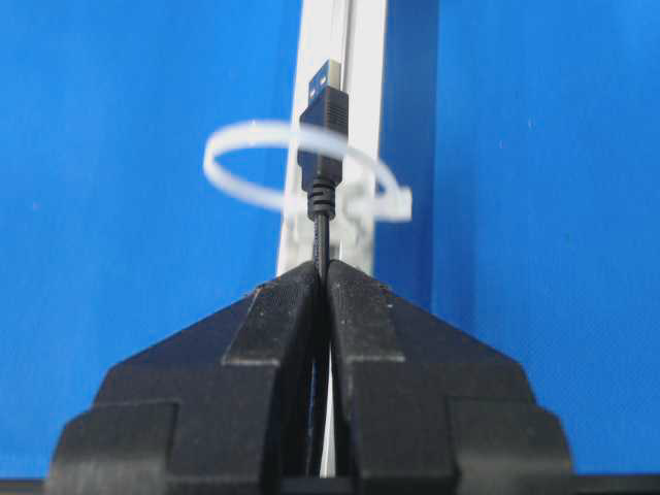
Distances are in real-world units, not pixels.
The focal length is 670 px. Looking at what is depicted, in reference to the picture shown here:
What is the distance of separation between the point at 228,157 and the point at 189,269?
0.045 metres

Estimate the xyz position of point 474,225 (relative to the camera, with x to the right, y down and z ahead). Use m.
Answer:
(0.053, -0.011, 0.238)

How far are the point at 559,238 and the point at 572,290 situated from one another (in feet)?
0.063

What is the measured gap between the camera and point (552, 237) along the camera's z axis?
9.34 inches

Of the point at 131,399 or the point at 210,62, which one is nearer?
the point at 131,399

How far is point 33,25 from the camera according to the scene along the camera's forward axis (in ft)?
0.862

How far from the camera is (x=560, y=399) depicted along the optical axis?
0.219 m

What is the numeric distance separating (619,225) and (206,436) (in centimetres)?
21.0

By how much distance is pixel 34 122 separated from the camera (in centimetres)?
24.8

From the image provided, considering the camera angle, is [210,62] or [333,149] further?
[210,62]

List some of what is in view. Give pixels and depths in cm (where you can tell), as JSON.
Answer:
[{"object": "dark plug", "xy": [325, 103], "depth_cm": 16.8}, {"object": "wire", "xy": [322, 221]}]

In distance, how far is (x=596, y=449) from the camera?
0.214m

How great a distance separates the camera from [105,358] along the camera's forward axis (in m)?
0.220

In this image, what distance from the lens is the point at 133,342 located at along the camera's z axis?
222 mm

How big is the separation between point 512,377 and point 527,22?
0.736ft

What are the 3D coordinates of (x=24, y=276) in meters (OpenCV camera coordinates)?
(-0.103, 0.007, 0.229)

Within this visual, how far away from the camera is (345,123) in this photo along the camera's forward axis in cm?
17.0

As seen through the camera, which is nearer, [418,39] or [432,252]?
[432,252]
